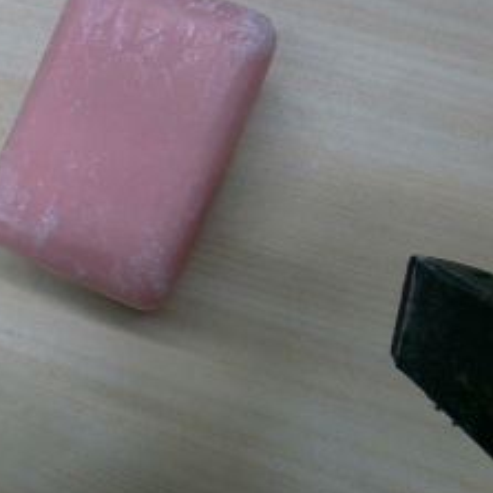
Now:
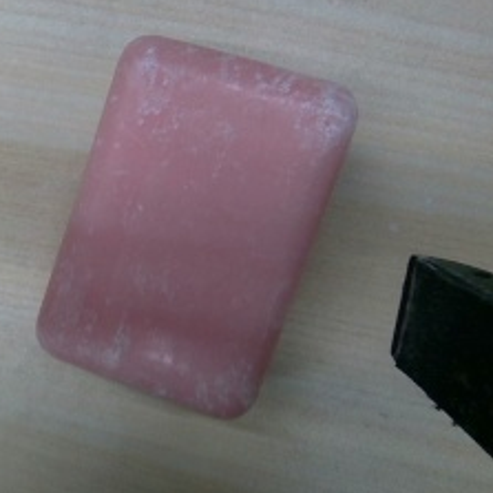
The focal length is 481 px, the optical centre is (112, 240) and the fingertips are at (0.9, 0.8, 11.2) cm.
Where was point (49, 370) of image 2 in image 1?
out of view
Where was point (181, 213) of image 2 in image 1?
[112, 109]
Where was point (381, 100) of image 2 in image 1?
[307, 50]
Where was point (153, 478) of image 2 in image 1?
[77, 387]
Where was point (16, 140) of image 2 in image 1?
out of view
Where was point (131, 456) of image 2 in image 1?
[58, 364]
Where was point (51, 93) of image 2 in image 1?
[22, 27]
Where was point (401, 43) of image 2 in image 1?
[330, 4]
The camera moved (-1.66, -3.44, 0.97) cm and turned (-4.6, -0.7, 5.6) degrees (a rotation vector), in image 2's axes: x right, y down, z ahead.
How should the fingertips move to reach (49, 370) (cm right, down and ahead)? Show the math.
Same point in image 1: out of view, so can't triangulate
Depth ≈ 14.0 cm
Right of the camera = (x − centre x) × depth ÷ focal length = (49 − 112) × 14.0 ÷ 481 = -1.8 cm
Down from the camera = (y − centre y) × depth ÷ focal length = (370 − 240) × 14.0 ÷ 481 = 3.8 cm
From the fingertips = (right, down, depth) − fingertips = (-1.8, 3.8, 14.0) − (0.9, 0.8, 11.2) = (-2.7, 3.0, 2.8) cm
Would the fingertips close on that exact spot? no
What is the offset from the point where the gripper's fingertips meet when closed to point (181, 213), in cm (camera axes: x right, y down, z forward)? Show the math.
Same point in image 1: (112, 109)
Lens distortion: small
With the camera's turn undone = (112, 109) rotated by (4.6, 0.7, -5.6) degrees = (103, 67)
Parallax in y = 67 − 213 = -146 px
Pixels from centre = 67 − 240 = -173 px
Depth = (focal length × move down − pixels from centre × move ahead) ÷ parallax = (481 × (-3.44) − (-173) × 0.97) ÷ (-146) = (-1654.64 − (-167.81)) ÷ (-146) = -1486.83 ÷ (-146) = 10.2 cm
Right of the camera = (x − centre x) × depth ÷ focal length = (181 − 112) × 10.2 ÷ 481 = 1.5 cm
Down from the camera = (y − centre y) × depth ÷ focal length = (213 − 240) × 10.2 ÷ 481 = -0.6 cm
From the fingertips = (right, down, depth) − fingertips = (1.5, -0.6, 10.2) − (0.9, 0.8, 11.2) = (0.6, -1.4, -1.0) cm
Would the fingertips close on that exact spot? maybe
